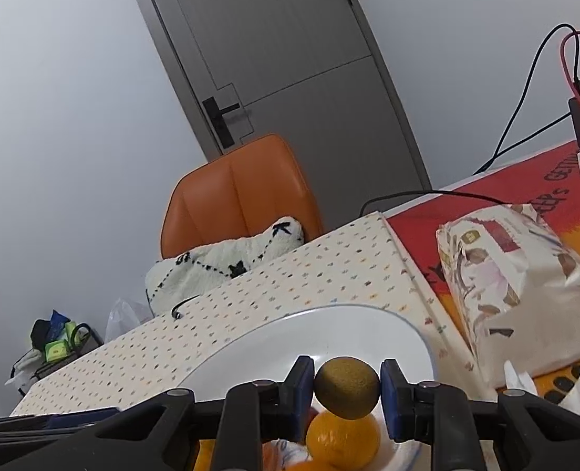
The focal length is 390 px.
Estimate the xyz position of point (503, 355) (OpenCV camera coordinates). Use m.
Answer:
(0.110, 0.062, 0.176)

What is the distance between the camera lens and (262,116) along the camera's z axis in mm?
1658

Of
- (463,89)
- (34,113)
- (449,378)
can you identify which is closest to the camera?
(449,378)

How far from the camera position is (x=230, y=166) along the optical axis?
102.6cm

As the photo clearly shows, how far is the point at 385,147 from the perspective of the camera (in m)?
1.721

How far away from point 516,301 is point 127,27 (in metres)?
1.887

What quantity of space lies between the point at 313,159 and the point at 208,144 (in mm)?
471

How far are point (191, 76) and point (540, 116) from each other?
1.374 metres

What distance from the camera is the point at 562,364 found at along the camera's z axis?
0.567 feet

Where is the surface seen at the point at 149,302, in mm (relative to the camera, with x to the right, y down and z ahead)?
(-370, 166, 973)

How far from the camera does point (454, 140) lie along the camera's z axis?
1.285 meters

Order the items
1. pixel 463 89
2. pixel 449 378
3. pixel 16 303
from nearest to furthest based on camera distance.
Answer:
1. pixel 449 378
2. pixel 463 89
3. pixel 16 303

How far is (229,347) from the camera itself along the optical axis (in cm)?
30.6

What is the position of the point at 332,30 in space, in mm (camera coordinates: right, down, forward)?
(155, -911, 1563)

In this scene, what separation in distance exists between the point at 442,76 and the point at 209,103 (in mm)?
969

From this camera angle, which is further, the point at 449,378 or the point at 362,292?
the point at 362,292

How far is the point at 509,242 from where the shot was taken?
0.665 feet

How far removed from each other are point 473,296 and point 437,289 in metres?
0.126

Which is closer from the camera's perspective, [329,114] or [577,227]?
[577,227]

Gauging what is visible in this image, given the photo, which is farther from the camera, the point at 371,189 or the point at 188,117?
the point at 371,189

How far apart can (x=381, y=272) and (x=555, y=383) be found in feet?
0.731

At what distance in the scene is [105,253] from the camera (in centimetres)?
179.3

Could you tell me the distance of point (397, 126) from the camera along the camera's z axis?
5.563ft
